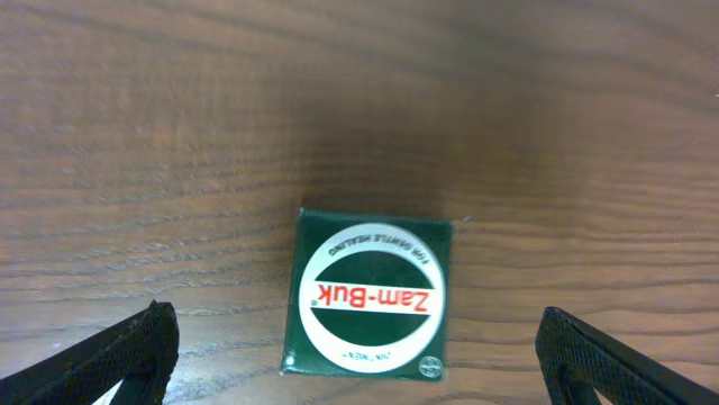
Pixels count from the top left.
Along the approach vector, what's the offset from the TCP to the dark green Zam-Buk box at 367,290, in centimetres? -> That'd be 4.0 centimetres.
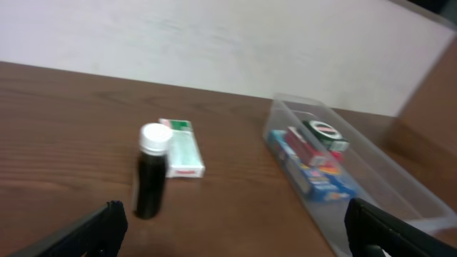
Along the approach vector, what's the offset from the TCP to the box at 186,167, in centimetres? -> That'd be 20.1 centimetres.
